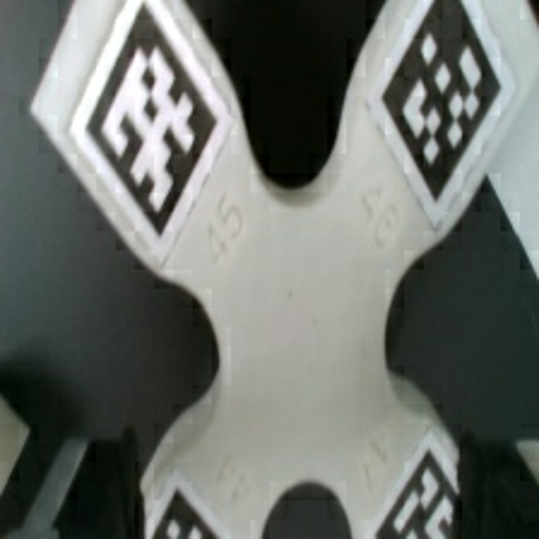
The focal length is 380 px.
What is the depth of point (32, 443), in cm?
13.4
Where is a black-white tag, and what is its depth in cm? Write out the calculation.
Pixel: (441, 90)
Edges: (383, 76), (491, 130)
Apparent size = sqrt((491 - 383)**2 + (130 - 76)**2) = 121 px
Real size ~ 2.7 cm
Distance = focal length * real size / apparent size = 380 * 2.7 / 121 = 8.5 cm
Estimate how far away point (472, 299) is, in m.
0.137
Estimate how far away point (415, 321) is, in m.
0.137
